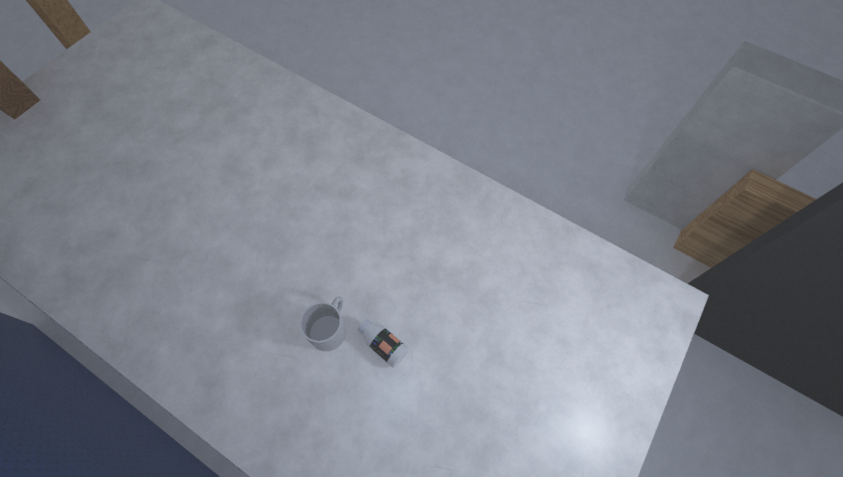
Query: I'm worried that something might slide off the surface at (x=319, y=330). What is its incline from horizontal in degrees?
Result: 0
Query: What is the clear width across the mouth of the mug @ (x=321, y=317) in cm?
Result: 7.2
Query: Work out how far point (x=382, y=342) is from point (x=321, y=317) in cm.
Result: 15.1
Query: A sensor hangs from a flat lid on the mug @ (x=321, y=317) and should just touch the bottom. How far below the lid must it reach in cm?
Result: 7.9
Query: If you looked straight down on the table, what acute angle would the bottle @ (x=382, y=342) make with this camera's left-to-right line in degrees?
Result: 40
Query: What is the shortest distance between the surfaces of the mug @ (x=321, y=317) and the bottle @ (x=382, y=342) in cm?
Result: 2.6
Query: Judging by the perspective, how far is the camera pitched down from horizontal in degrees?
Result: 64
